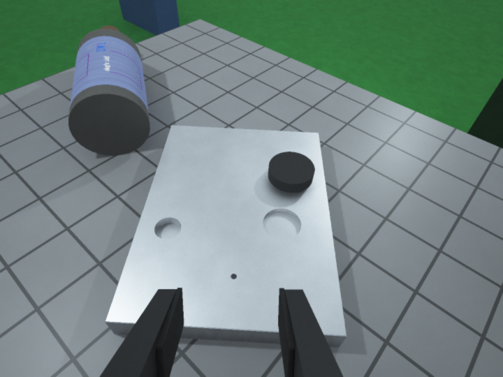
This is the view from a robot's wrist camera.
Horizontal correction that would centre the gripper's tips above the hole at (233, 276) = 0.06 m
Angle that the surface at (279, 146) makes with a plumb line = 90 deg
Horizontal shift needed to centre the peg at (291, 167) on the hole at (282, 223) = 0.05 m
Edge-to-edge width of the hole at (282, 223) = 0.03 m
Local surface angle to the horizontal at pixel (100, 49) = 0 deg
